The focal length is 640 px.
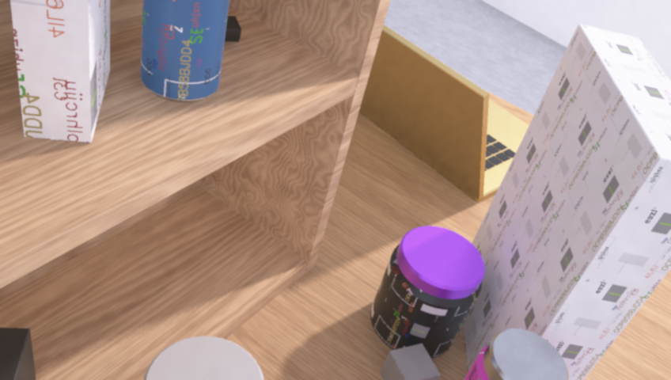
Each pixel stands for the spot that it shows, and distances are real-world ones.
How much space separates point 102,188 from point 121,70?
12.6cm

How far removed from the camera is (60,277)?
561 mm

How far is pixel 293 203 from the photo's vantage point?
0.62 metres

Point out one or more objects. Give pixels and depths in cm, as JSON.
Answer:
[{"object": "jar", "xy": [427, 290], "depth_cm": 54.2}]

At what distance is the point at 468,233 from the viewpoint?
2.492 feet

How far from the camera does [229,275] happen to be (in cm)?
60.5

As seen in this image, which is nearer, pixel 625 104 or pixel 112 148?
pixel 112 148

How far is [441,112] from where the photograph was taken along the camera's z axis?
2.381 feet

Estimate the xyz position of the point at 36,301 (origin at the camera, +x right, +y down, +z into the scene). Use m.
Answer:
(-0.251, 0.093, 0.537)

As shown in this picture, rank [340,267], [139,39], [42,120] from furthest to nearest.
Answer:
[340,267]
[139,39]
[42,120]

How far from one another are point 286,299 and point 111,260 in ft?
0.55

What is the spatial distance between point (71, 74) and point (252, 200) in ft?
1.05

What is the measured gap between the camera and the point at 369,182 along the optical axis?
79.4 centimetres

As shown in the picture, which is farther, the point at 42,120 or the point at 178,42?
the point at 178,42

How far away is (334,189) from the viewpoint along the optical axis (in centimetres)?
59.5

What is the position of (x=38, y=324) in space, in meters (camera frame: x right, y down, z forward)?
(-0.242, 0.110, 0.520)

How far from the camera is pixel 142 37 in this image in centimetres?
41.0

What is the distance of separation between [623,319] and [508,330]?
8.3cm
